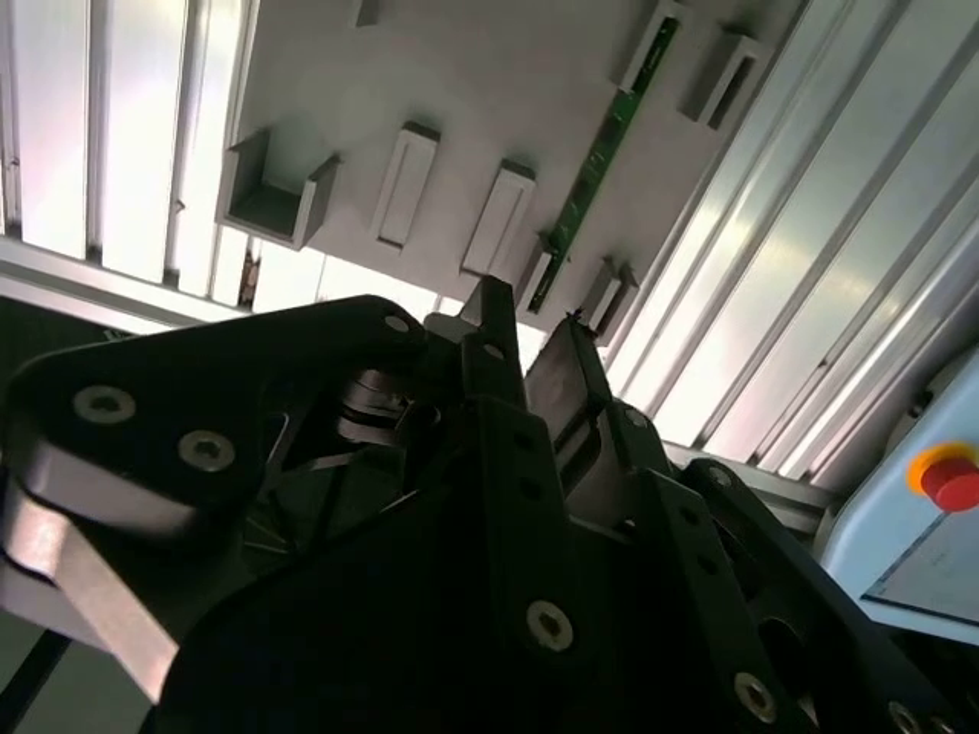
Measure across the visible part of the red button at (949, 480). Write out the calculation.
True size ≈ 2.8 cm
Opposite edges: (949, 459), (949, 511)
Size in pixels = 511 - 459 = 52 px
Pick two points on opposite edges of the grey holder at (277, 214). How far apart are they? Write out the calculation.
True size ≈ 4.5 cm
Opposite edges: (224, 169), (326, 206)
Size in pixels = √((326 - 224)² + (206 - 169)²) = 109 px
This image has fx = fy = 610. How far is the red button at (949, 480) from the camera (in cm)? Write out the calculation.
Depth = focal length × true size / size in pixels = 610 × 2.8 / 52 = 32.8 cm
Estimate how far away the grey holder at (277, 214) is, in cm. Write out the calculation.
Depth = focal length × true size / size in pixels = 610 × 4.5 / 109 = 25.2 cm
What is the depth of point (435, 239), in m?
0.30
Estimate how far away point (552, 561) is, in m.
0.07
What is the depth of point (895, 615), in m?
0.40
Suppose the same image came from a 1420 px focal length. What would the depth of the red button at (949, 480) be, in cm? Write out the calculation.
Depth = focal length × true size / size in pixels = 1420 × 2.8 / 52 = 76.5 cm
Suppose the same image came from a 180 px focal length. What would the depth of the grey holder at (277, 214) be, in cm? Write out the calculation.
Depth = focal length × true size / size in pixels = 180 × 4.5 / 109 = 7.4 cm
